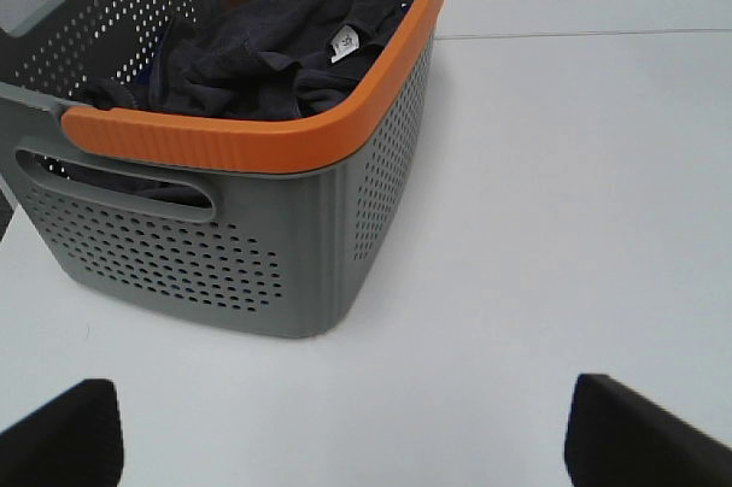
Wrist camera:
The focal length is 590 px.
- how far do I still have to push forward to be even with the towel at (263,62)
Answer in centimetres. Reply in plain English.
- Looking down the gripper's axis, the fingertips are behind the towel at (263,62) by 41.0 cm.
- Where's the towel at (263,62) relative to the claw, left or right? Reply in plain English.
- The side of the gripper that the towel at (263,62) is on is the left.
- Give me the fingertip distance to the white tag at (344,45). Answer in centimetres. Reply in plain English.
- Measured at the fingertips, my distance to the white tag at (344,45) is 43.1 cm.
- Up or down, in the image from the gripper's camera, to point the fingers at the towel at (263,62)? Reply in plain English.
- For the jaws to point directly at the towel at (263,62), the camera frame direction is up.
